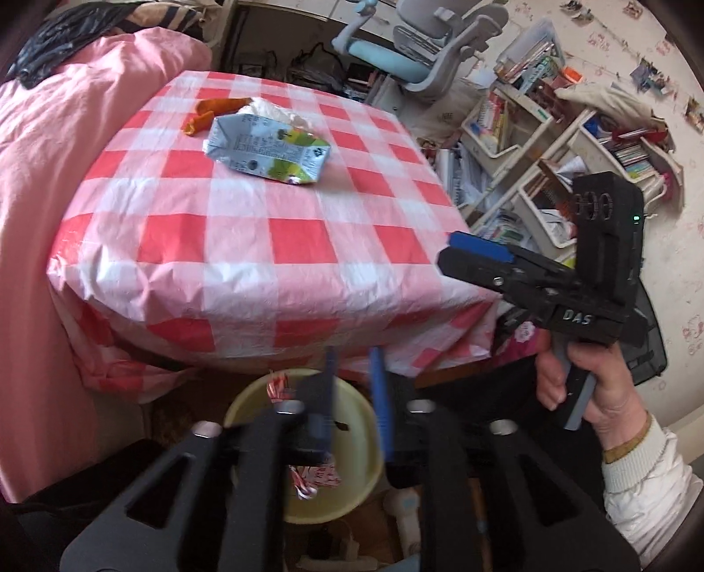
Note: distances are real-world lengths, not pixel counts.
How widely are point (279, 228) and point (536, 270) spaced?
0.732 feet

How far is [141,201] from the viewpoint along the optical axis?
0.181 m

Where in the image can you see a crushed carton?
(269, 152)

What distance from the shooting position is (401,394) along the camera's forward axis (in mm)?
89

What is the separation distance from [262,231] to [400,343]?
234 millimetres

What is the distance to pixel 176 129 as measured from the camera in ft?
0.814

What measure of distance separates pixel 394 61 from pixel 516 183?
0.561 m

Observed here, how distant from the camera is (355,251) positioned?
0.254 m

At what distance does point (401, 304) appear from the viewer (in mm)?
252

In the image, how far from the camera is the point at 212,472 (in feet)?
0.170

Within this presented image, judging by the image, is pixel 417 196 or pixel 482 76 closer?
pixel 417 196

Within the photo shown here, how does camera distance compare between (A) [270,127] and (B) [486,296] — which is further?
(B) [486,296]

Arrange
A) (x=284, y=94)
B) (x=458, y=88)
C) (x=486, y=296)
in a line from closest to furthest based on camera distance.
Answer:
(x=486, y=296) → (x=284, y=94) → (x=458, y=88)

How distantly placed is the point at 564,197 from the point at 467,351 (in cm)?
60.9

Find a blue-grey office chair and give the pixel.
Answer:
(418,49)

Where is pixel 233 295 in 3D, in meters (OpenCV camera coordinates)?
(-0.085, 0.006, 0.186)

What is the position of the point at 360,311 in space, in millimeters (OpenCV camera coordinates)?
(9, 22, 236)

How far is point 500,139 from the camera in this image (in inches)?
30.58

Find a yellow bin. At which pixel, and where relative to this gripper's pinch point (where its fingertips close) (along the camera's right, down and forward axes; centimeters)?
(352, 445), offset (0.4, 21.3, 24.2)

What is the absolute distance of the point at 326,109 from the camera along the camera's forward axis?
0.427 meters

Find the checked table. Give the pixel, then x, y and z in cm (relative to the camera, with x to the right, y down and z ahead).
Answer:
(220, 247), at (-10.3, -3.1, 19.7)
